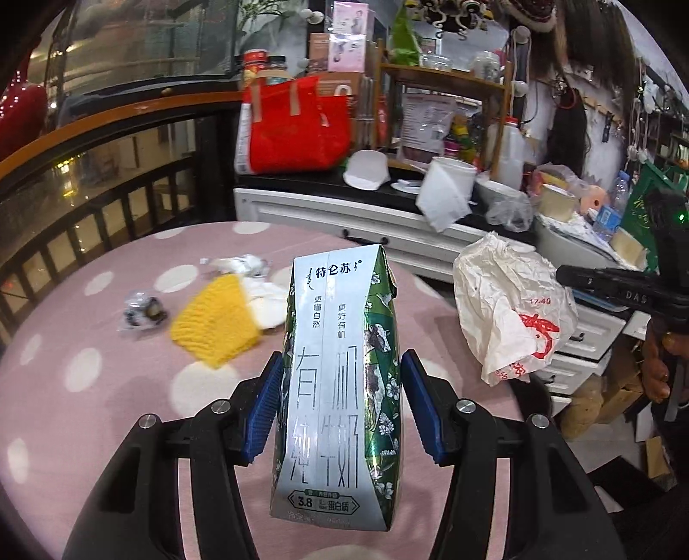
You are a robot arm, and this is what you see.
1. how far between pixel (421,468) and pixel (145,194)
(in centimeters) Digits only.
129.6
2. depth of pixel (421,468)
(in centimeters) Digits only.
16.1
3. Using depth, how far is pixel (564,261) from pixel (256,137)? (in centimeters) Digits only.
80.5
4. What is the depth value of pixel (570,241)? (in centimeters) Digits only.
40.6
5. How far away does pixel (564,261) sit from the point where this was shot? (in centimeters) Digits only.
43.5
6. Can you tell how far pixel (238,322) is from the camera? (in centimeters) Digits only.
24.8
